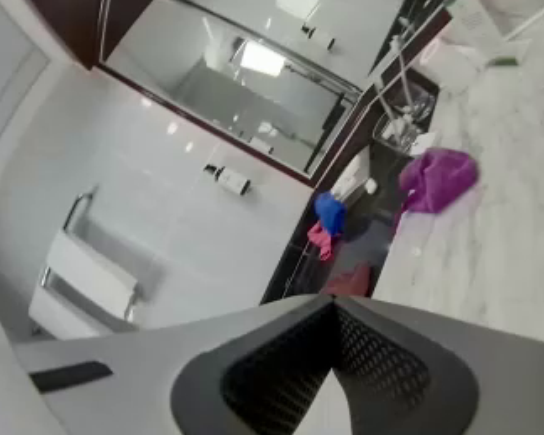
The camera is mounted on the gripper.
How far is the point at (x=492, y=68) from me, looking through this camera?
28.5 cm.
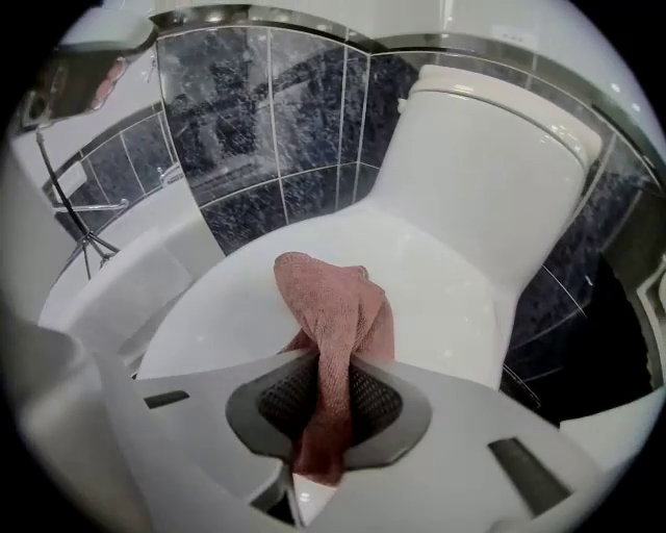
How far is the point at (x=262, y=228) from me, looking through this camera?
46.7 cm.
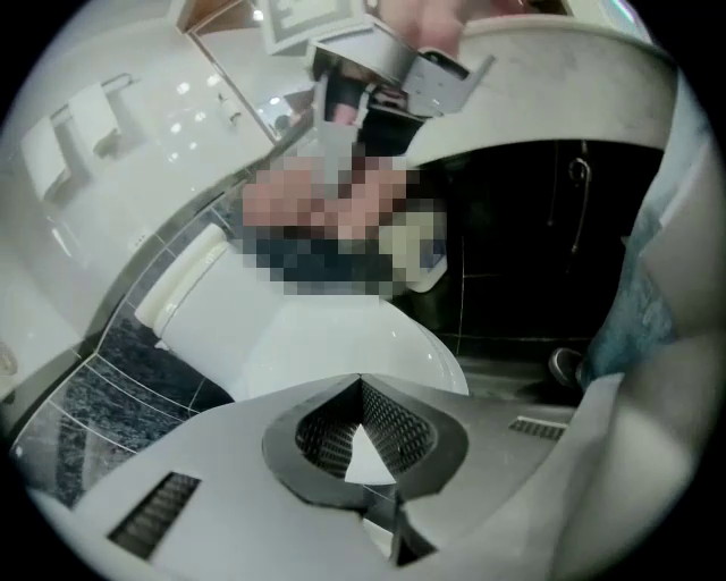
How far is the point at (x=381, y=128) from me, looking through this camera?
11.6 cm.
